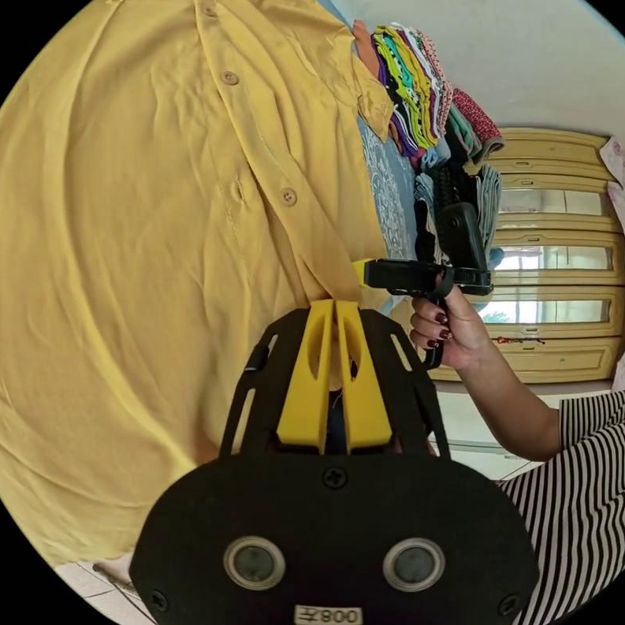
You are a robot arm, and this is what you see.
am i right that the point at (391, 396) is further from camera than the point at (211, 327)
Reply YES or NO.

NO

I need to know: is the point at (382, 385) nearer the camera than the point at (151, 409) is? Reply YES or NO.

YES

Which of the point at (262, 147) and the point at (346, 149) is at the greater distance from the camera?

the point at (346, 149)

